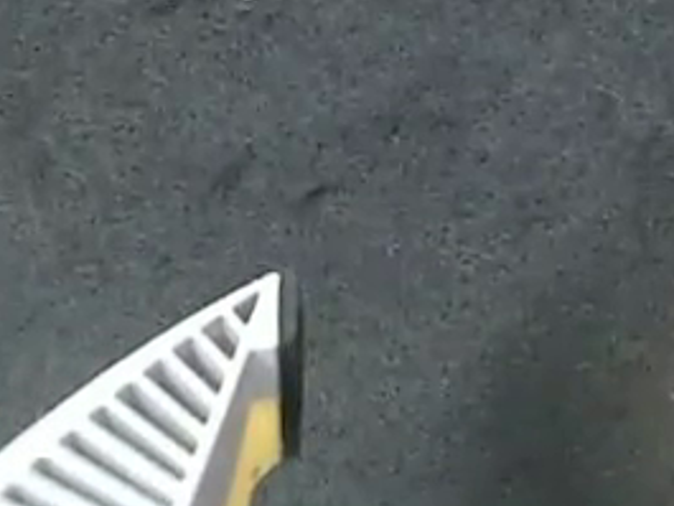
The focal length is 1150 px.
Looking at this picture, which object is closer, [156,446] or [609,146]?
[156,446]

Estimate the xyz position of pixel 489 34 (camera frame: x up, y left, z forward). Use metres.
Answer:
(0.036, -0.026, 0.190)

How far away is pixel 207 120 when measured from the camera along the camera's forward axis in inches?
7.48

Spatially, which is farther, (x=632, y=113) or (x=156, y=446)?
(x=632, y=113)

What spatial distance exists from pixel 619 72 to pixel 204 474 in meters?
0.116

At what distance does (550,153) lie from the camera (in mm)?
186

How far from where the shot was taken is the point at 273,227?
0.612 feet

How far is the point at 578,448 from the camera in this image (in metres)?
0.178

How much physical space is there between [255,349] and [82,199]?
86 mm

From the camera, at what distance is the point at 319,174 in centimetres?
18.7

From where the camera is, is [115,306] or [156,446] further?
[115,306]

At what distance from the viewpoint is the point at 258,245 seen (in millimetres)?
186

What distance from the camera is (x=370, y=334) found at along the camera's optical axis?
18.3cm

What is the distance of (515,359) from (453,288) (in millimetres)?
14

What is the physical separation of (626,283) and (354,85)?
0.054 metres

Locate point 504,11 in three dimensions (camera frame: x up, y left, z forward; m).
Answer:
(0.040, -0.028, 0.191)

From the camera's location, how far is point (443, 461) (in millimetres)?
179

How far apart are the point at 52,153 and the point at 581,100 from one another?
8.7 cm

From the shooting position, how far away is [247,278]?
0.608 feet

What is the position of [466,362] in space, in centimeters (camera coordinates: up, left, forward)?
(-1.7, -2.0, 18.1)
